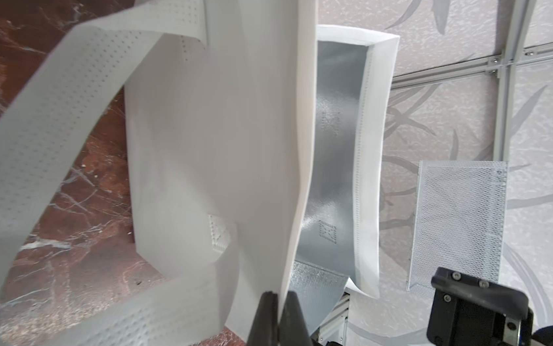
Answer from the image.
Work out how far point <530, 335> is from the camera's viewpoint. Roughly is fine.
18 cm.

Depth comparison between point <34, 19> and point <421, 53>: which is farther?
Point <421, 53>.

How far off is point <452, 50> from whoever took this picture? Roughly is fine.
62 cm.

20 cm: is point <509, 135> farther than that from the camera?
Yes.

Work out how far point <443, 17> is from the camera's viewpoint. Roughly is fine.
53 cm.

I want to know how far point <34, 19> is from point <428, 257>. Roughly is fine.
89 cm.

